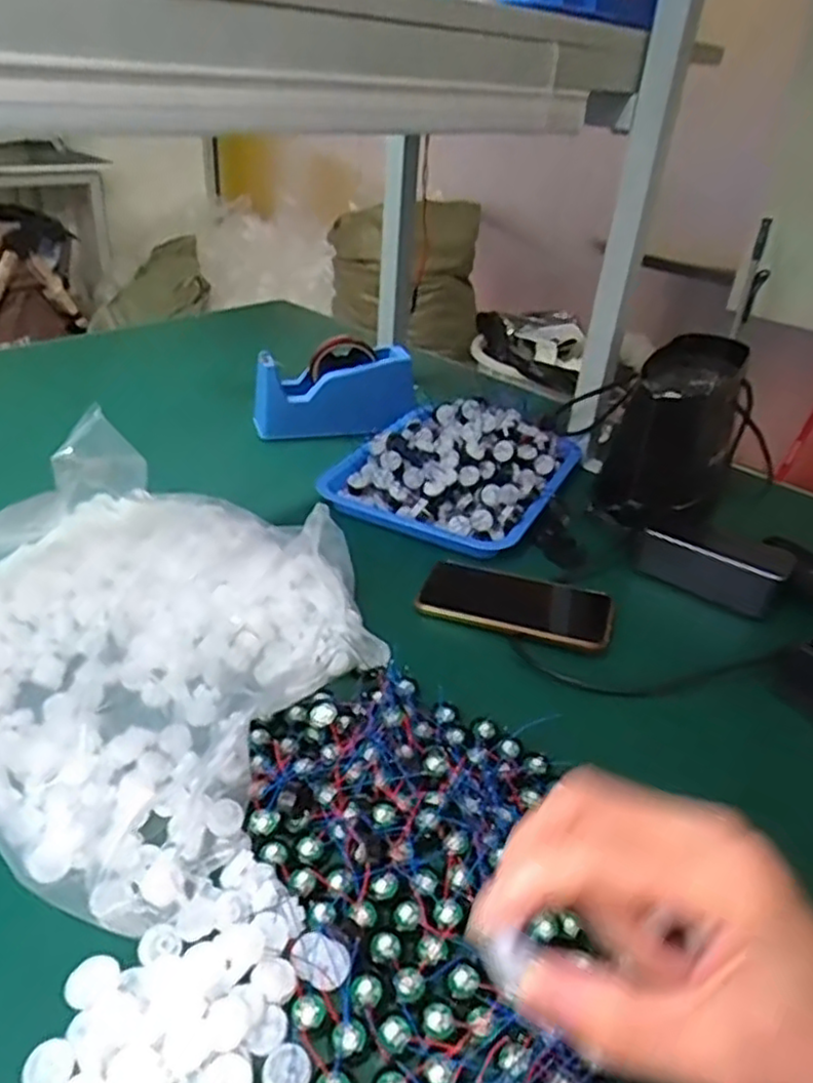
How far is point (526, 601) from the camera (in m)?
0.62
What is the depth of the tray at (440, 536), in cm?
78.5
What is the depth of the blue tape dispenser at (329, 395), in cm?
91.1
